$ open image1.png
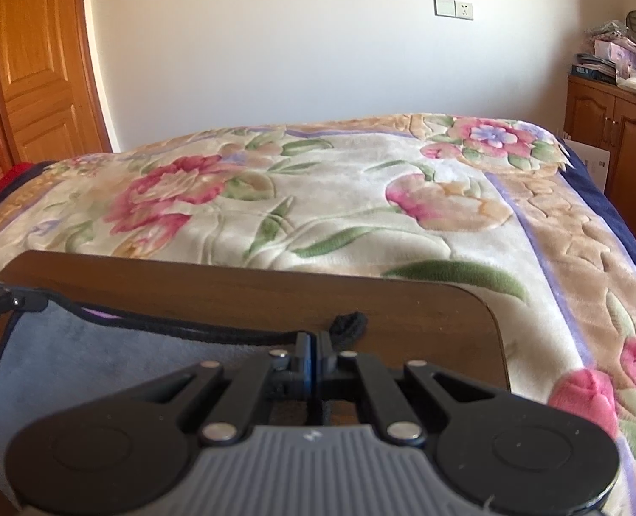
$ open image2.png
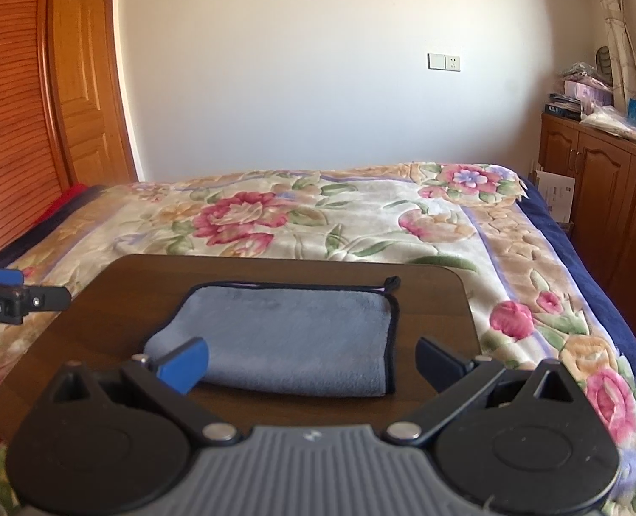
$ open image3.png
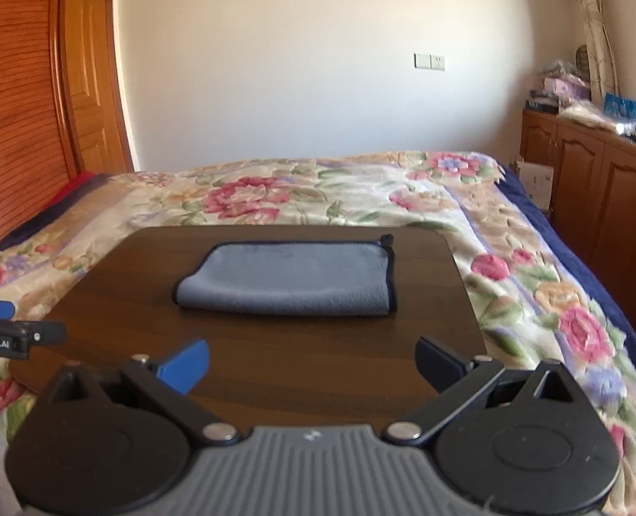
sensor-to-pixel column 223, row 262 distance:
19 in
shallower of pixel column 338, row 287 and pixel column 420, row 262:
Pixel column 338, row 287
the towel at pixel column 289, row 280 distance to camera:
17 in
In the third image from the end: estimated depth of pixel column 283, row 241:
12 in
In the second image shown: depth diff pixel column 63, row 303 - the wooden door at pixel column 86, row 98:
-43 in
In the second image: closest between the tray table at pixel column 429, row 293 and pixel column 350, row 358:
Pixel column 350, row 358
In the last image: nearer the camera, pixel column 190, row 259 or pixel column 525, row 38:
Pixel column 190, row 259
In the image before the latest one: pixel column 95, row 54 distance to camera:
48 in
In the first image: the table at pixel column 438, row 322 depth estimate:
8 in
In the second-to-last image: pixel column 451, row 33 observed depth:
45 in
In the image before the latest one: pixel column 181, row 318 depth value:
15 in
